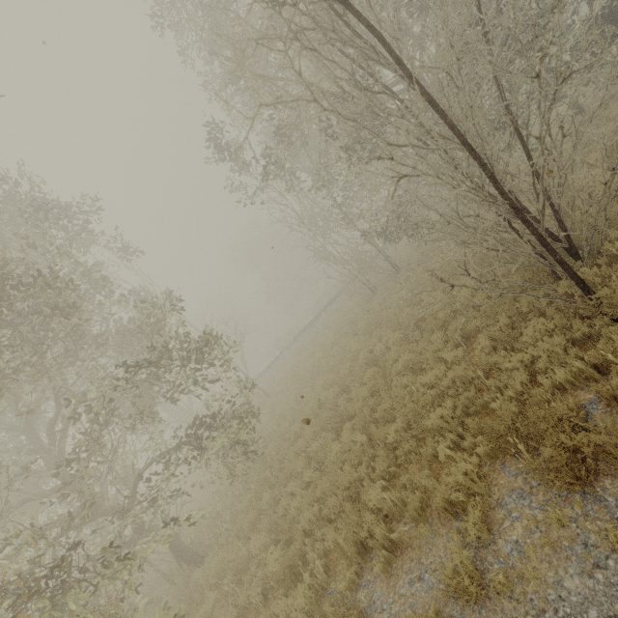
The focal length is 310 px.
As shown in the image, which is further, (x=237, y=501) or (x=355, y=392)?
(x=237, y=501)

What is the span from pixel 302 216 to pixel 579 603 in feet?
50.5

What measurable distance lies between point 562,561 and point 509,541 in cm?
61

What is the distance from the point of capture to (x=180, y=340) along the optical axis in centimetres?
880

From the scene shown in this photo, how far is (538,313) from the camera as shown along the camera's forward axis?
648 centimetres

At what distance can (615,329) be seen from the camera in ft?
14.6

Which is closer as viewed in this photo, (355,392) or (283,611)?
(283,611)

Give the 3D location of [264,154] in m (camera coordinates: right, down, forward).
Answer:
(-1.34, -4.60, 9.23)

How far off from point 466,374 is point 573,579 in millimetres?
3644

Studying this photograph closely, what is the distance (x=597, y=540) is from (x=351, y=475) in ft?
15.4

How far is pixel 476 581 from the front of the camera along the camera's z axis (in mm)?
3650

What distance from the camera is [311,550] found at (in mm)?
6617

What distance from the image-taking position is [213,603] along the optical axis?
8055mm

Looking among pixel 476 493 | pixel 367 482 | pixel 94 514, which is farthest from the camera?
pixel 94 514

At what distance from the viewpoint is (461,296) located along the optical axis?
979 centimetres

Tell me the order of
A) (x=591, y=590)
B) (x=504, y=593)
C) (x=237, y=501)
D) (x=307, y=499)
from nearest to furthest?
(x=591, y=590), (x=504, y=593), (x=307, y=499), (x=237, y=501)

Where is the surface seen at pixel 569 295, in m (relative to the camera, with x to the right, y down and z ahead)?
(5.25, -0.26, 6.24)

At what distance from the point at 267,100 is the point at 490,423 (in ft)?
45.4

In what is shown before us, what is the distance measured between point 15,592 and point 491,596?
24.6ft

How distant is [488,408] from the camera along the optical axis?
5949 millimetres

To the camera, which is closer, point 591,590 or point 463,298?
point 591,590

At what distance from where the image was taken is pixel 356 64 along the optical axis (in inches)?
221

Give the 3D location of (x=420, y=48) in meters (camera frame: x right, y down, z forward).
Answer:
(4.20, -9.80, 11.64)
